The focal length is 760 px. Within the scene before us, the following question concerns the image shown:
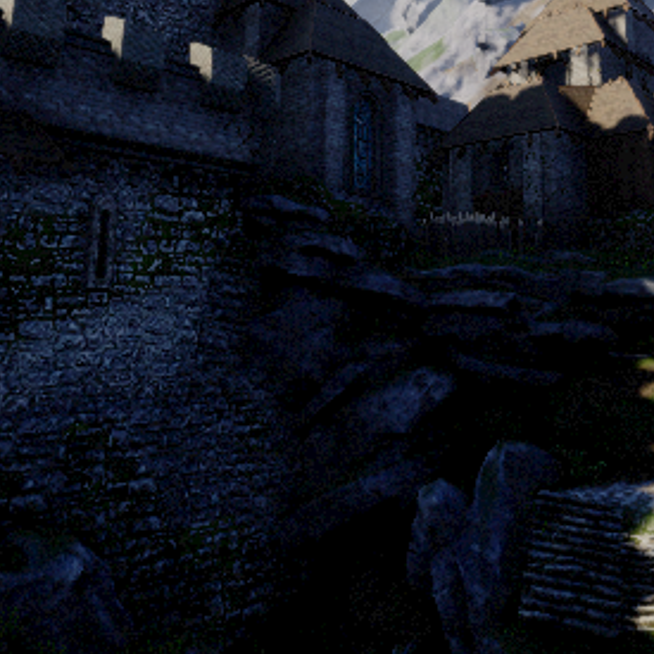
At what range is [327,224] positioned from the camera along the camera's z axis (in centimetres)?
2632

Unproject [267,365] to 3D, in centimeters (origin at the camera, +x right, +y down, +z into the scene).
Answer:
(-181, 97, 2537)

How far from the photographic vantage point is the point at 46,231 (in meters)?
20.8

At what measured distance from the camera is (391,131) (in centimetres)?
2974

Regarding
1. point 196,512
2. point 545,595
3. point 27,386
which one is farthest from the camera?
point 196,512

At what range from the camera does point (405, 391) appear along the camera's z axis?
25.2m

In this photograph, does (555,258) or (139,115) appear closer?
(139,115)

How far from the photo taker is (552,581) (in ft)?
64.6

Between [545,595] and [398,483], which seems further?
[398,483]

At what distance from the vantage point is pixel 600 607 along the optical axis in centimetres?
1900

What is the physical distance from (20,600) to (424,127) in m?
38.7

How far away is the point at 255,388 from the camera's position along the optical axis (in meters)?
25.1

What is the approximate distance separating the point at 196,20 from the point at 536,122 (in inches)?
619

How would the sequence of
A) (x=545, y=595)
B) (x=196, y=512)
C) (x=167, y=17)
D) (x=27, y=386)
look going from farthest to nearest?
(x=167, y=17) → (x=196, y=512) → (x=27, y=386) → (x=545, y=595)

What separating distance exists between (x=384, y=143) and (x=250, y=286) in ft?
27.7

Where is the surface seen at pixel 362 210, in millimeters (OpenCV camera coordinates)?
(1351, -4422, 27984)

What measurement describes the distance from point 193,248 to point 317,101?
749 centimetres

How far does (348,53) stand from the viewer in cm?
2784

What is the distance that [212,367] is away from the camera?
24404 mm

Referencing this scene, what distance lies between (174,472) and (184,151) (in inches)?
363

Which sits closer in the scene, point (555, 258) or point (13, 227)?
point (13, 227)

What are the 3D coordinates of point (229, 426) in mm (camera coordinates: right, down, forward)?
(-2838, 2723, 24538)

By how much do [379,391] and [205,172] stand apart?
8.94 metres
